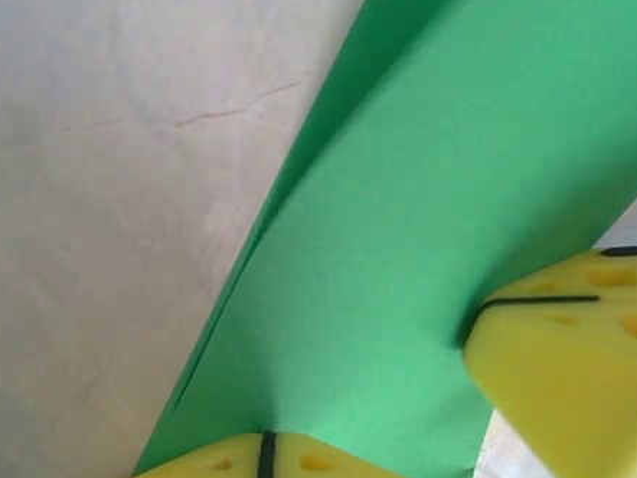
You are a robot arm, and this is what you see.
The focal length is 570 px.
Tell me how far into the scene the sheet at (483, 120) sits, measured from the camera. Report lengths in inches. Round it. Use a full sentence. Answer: The sheet at (483, 120) appears at a camera distance of 3 in.
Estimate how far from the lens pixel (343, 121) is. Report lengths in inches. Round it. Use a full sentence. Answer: Measured from the camera, pixel (343, 121) is 3 in away.
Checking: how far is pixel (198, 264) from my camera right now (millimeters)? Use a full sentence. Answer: From the lens, pixel (198, 264) is about 62 mm away.
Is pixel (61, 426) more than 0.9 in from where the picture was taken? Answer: Yep
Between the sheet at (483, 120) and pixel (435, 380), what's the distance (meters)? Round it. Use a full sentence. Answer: The direct distance between the sheet at (483, 120) and pixel (435, 380) works out to 0.06 m.
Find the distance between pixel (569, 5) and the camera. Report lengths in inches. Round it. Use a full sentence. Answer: Relative to the camera, pixel (569, 5) sits at a depth of 3 in.
